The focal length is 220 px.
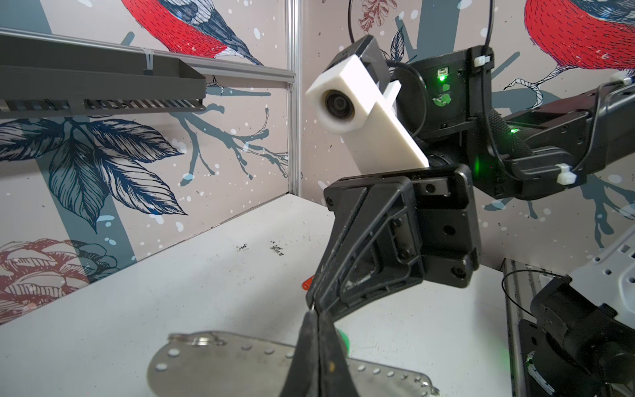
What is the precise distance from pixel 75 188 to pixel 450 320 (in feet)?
2.550

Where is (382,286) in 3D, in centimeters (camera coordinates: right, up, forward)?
(3.9, -5.1, 13.1)

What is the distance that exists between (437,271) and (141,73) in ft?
1.951

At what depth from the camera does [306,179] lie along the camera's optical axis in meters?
0.933

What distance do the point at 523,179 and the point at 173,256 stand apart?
2.168ft

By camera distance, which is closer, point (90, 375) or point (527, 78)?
point (90, 375)

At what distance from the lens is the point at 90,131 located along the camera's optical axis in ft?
1.479

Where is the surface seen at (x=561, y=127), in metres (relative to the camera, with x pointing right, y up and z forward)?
(0.210, 0.053, 0.190)

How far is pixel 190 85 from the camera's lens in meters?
0.429

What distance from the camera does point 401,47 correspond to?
580mm

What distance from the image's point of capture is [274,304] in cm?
43.9

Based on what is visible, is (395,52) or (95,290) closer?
(95,290)

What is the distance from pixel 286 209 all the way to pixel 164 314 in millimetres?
449

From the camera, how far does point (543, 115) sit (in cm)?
22.8

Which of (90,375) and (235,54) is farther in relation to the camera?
(235,54)

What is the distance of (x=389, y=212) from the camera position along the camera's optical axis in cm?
13.1

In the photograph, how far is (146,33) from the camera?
48.3cm
